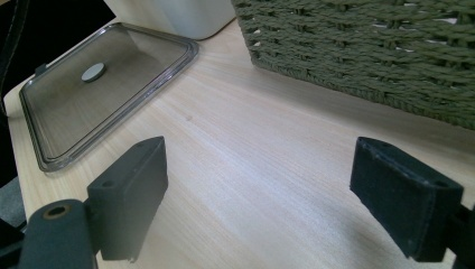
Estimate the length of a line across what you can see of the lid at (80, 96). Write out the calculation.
Actual span ≈ 20.4 cm
Edges: (32, 136), (158, 33)
Apparent span = √((158 − 32)² + (136 − 33)²) = 163 px
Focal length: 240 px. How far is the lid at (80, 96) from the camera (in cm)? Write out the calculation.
Distance = focal length × actual span / apparent span = 240 × 20.4 / 163 = 30.0 cm
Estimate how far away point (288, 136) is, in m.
0.164
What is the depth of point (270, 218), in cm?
13.4
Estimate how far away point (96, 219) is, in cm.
6.5
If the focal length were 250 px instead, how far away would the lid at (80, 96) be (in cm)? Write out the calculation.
Distance = focal length × actual span / apparent span = 250 × 20.4 / 163 = 31.3 cm
